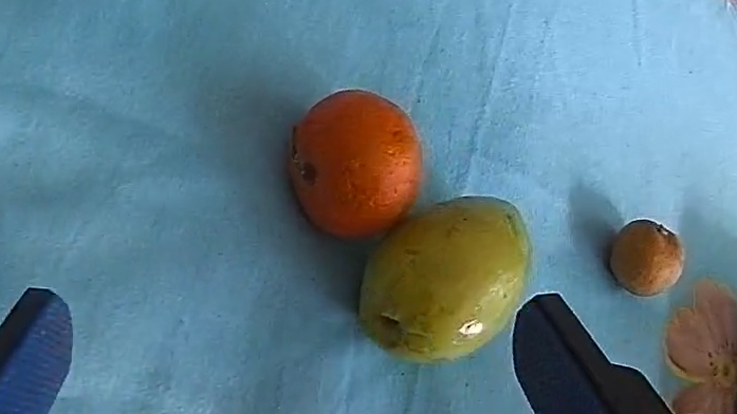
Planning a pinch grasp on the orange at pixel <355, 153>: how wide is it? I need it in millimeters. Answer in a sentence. The width across the orange at pixel <355, 153> works out to 31 mm.
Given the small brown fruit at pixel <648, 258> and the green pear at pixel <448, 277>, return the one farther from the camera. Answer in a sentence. Measured from the camera, the farther of the small brown fruit at pixel <648, 258> and the green pear at pixel <448, 277> is the small brown fruit.
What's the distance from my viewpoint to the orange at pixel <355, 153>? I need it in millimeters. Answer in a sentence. The orange at pixel <355, 153> is at a depth of 146 mm.
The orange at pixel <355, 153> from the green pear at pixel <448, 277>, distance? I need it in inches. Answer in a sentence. The vector from the orange at pixel <355, 153> to the green pear at pixel <448, 277> has a length of 1.4 in.
